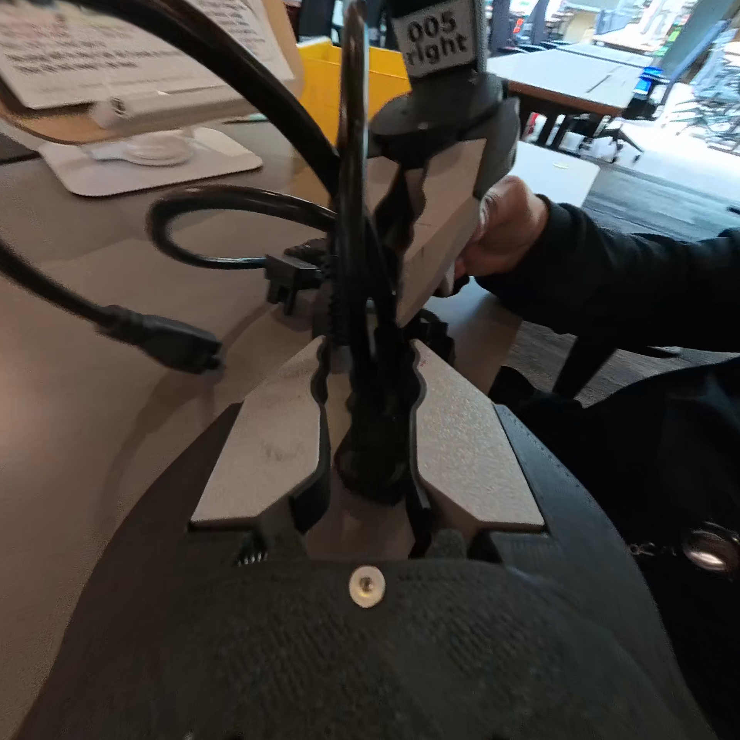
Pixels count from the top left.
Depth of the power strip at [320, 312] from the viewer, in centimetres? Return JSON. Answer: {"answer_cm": 24.5}
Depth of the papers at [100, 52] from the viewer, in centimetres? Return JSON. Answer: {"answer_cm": 25.5}
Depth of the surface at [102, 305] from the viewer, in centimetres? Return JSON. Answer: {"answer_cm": 24.3}
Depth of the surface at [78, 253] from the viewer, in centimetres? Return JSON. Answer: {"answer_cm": 27.8}
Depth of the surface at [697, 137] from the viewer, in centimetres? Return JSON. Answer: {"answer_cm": 438.1}
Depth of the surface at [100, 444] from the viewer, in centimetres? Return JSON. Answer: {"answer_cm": 17.7}
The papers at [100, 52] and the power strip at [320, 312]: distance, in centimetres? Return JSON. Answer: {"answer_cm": 28.2}
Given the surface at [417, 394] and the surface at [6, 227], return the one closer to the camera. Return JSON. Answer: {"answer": "surface at [417, 394]"}
